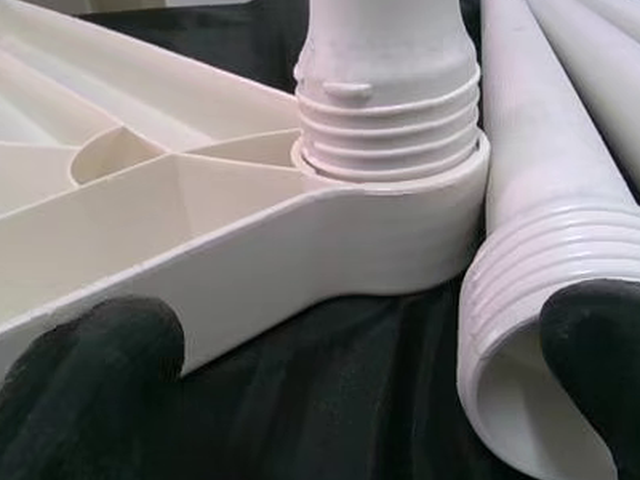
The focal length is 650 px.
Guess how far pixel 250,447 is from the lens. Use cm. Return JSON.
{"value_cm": 13.1}
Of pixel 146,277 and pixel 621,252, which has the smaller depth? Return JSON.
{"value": "pixel 621,252"}
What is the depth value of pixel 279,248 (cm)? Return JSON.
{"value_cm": 15.1}
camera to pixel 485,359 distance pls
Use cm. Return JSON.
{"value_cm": 10.8}
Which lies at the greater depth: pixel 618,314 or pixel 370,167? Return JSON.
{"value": "pixel 370,167"}
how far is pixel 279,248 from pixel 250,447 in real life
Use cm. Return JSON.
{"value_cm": 4.5}
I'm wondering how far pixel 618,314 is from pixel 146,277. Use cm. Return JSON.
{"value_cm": 8.8}
